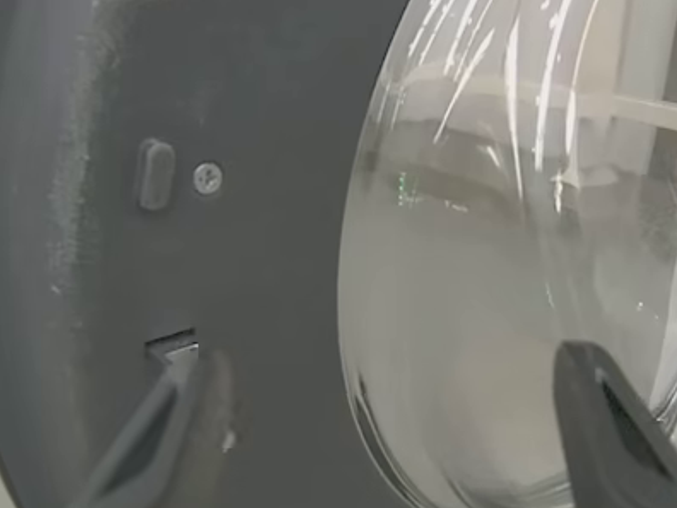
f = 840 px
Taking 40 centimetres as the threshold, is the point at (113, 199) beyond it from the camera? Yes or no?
no
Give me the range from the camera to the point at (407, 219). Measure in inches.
About 8.0 inches.
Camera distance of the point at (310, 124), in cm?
About 18.7 centimetres from the camera.
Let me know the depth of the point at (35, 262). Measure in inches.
It's roughly 6.4 inches from the lens.
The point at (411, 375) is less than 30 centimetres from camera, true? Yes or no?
yes
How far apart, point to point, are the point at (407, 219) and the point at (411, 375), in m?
Just about 0.043 metres.
